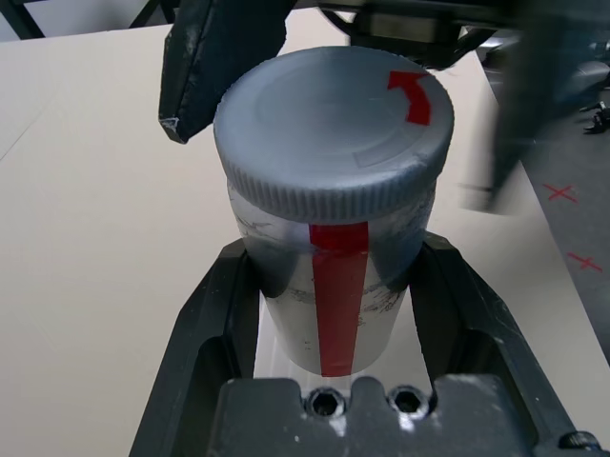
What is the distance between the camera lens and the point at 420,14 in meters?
0.125

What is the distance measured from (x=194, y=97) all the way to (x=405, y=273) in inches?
2.66

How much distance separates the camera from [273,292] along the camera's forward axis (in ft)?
0.344

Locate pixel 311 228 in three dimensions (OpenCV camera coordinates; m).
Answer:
(0.001, 0.000, 0.074)

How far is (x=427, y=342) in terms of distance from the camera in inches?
3.91

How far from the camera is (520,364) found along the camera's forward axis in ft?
0.234

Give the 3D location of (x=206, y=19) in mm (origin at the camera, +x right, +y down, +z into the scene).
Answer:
(-20, -43, 76)

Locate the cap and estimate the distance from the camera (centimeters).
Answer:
[334,123], 7.3 centimeters

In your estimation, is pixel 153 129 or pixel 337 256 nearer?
pixel 337 256

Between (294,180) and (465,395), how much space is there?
4.7 cm

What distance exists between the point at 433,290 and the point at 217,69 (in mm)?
73

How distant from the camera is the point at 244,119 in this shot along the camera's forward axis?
0.247 ft

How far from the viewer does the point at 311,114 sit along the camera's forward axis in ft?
0.246

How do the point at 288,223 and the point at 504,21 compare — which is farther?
the point at 504,21

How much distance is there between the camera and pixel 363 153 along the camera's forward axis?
6.8cm

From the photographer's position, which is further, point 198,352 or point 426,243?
point 426,243

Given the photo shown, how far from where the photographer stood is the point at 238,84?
83 millimetres
